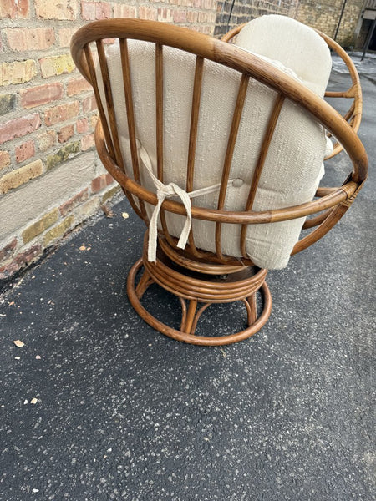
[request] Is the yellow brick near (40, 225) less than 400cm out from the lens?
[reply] yes
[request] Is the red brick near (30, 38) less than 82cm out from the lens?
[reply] no
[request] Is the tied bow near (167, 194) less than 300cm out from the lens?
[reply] yes
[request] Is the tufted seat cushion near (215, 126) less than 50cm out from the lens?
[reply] no
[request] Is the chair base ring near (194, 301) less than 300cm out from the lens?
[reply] yes
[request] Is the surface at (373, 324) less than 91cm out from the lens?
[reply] no
